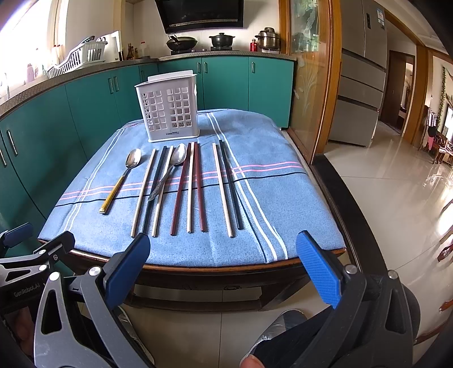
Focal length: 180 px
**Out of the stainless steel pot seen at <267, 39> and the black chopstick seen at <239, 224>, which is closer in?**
The black chopstick.

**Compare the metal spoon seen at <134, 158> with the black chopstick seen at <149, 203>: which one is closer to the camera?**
The black chopstick.

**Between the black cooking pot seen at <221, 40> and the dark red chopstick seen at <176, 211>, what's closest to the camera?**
The dark red chopstick.

